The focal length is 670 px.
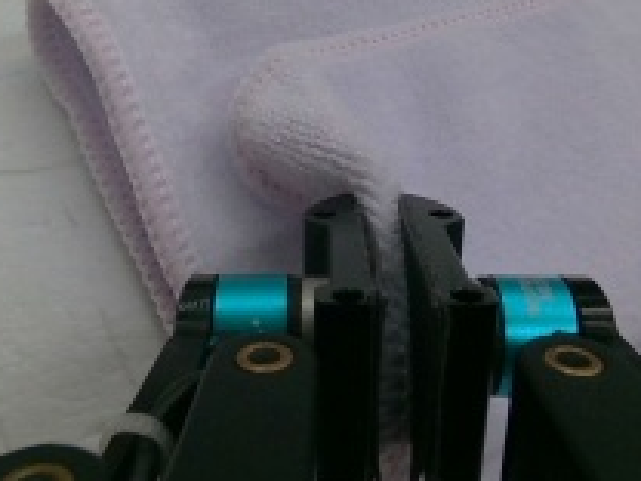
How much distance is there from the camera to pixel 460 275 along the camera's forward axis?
0.268 feet

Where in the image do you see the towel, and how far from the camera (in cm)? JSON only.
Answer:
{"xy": [611, 84], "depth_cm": 17.4}

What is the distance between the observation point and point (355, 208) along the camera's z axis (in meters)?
0.10

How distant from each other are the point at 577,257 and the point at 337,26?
0.07 metres

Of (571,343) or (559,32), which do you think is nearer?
(571,343)

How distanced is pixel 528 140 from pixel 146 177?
0.09 meters

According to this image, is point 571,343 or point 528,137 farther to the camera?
point 528,137

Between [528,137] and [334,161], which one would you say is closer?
[334,161]

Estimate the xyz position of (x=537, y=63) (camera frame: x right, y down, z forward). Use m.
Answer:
(0.055, -0.045, 0.169)

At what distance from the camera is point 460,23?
0.17m

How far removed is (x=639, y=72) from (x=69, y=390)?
162mm

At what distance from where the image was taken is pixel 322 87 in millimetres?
131

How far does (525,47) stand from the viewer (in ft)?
0.56

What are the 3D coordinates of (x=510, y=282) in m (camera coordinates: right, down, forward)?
(0.024, 0.005, 0.085)

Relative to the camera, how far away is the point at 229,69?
0.427 feet

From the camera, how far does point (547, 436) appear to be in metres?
0.07

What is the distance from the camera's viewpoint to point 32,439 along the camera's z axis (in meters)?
0.10

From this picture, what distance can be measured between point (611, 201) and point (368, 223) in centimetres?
8.0
